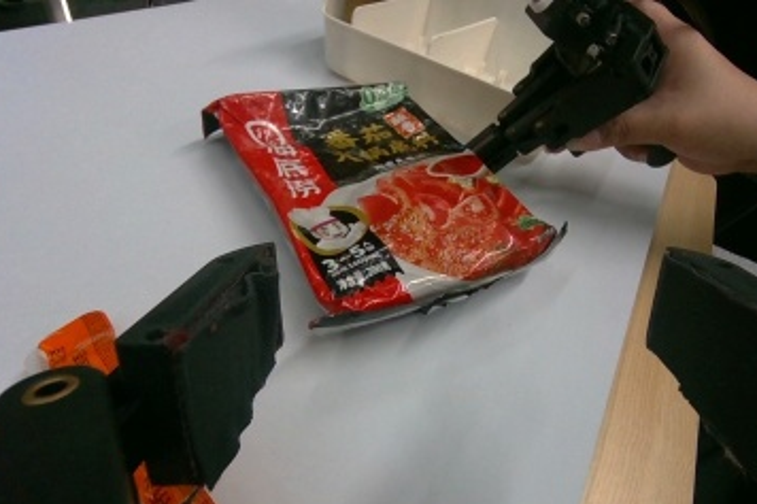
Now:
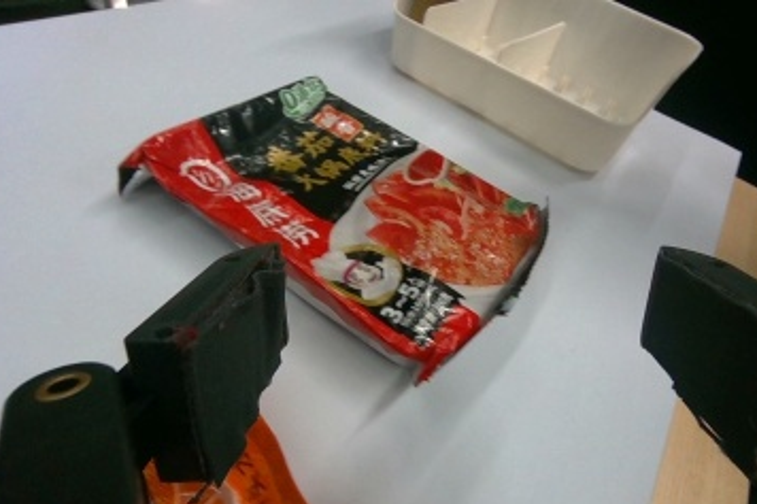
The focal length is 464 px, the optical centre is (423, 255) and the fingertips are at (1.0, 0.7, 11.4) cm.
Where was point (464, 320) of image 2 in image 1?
[392, 290]
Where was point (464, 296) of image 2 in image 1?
[403, 271]
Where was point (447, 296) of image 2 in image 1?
[386, 265]
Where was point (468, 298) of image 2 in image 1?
[407, 275]
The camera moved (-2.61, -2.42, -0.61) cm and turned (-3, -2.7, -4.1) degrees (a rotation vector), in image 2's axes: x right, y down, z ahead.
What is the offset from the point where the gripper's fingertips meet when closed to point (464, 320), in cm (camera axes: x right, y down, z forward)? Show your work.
In image 1: (392, 290)
Lens distortion: small
With the camera's turn undone = (392, 290) rotated by (3, 2.7, 4.1) degrees = (412, 264)
Shift in y = 264 - 320 = -56 px
Pixels from centre = 264 - 255 = 9 px
Depth = (focal length * move down - pixels from centre * move ahead) / shift = (464 * (-2.42) - 9 * (-0.61)) / (-56) = (-1122.88 - (-5.49)) / (-56) = -1117.39 / (-56) = 20.0 cm
Right of the camera = (x - centre x) * depth / focal length = (464 - 423) * 20.0 / 464 = 1.8 cm
Down from the camera = (y - centre y) * depth / focal length = (320 - 255) * 20.0 / 464 = 2.8 cm
From the fingertips = (right, down, depth) - fingertips = (1.8, 2.8, 20.0) - (1.0, 0.7, 11.4) = (0.8, 2.1, 8.6) cm
Between the fingers? no
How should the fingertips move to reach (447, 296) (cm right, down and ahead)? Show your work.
In image 1: (386, 265)
Lens distortion: small
With the camera's turn undone = (386, 265) rotated by (3, 2.7, 4.1) degrees = (408, 239)
Shift in y = 239 - 296 = -57 px
Pixels from centre = 239 - 255 = -16 px
Depth = (focal length * move down - pixels from centre * move ahead) / shift = (464 * (-2.42) - (-16) * (-0.61)) / (-57) = (-1122.88 - 9.76) / (-57) = -1132.64 / (-57) = 19.9 cm
Right of the camera = (x - centre x) * depth / focal length = (447 - 423) * 19.9 / 464 = 1.0 cm
Down from the camera = (y - centre y) * depth / focal length = (296 - 255) * 19.9 / 464 = 1.8 cm
From the fingertips = (right, down, depth) - fingertips = (1.0, 1.8, 19.9) - (1.0, 0.7, 11.4) = (0.0, 1.1, 8.5) cm
Between the fingers? no
